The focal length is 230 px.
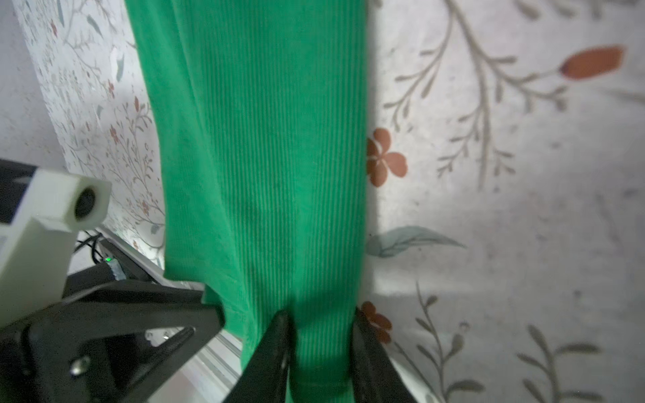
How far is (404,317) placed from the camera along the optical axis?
0.08 meters

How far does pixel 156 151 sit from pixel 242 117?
0.13 metres

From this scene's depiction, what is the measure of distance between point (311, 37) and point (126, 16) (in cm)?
16.6

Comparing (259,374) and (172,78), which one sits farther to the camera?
(172,78)

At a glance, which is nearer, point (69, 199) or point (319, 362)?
point (319, 362)

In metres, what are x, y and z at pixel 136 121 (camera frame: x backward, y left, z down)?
(-0.184, 0.151, -0.057)

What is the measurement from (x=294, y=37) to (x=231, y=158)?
1.99 inches

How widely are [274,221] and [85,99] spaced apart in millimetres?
318

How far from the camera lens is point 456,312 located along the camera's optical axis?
7.2 centimetres

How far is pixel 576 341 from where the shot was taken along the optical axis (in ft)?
0.18

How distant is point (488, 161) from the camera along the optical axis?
5.8 cm

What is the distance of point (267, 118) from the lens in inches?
3.49

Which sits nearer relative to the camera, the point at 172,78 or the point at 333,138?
the point at 333,138

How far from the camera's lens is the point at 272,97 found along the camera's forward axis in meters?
0.09

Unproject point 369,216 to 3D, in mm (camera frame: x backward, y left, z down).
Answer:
(-82, -18, 7)

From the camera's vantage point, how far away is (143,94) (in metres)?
0.17

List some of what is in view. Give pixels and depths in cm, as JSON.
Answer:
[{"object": "green cloth", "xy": [261, 157], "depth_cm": 9.3}]

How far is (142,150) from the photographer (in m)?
0.19
